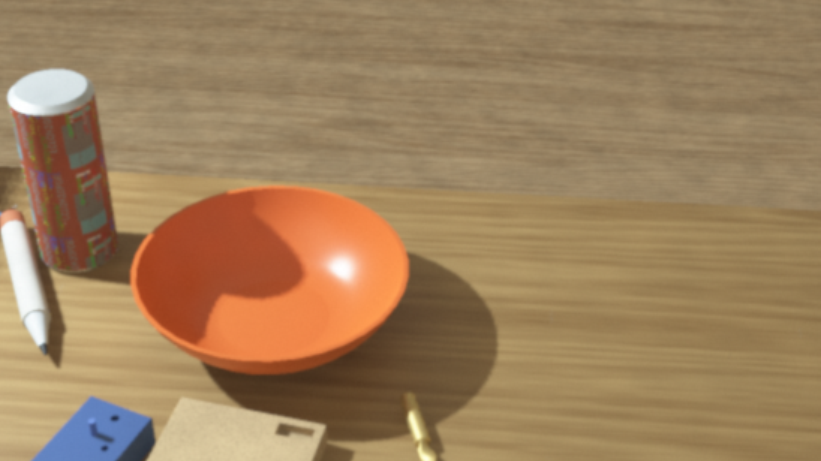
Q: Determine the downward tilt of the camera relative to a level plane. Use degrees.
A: 38 degrees
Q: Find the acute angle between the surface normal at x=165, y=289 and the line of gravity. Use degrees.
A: 48 degrees
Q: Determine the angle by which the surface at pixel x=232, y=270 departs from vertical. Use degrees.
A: 58 degrees
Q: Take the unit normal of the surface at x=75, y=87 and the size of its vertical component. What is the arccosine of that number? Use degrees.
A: 1 degree
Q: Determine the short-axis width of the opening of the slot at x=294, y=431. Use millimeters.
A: 9 millimeters
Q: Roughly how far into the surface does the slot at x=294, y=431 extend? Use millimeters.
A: 6 millimeters
